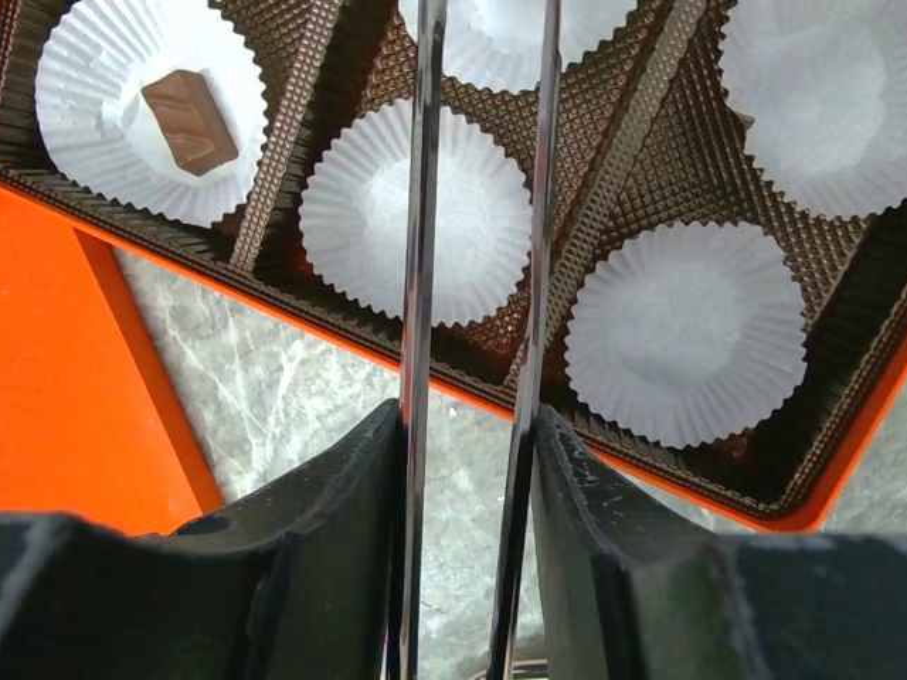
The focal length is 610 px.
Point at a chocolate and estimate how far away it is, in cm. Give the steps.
Location: (177, 98)
Edges: (163, 135), (219, 107)
Apparent span = sqrt((219 - 163)^2 + (135 - 107)^2) = 63 px
True span ≈ 2.3 cm
Distance from the camera = focal length * true span / apparent span = 610 * 2.3 / 63 = 22.3 cm
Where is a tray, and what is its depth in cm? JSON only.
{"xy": [624, 109], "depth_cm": 18.7}
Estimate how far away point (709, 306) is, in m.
0.232
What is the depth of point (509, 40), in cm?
21.1
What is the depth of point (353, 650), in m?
0.094
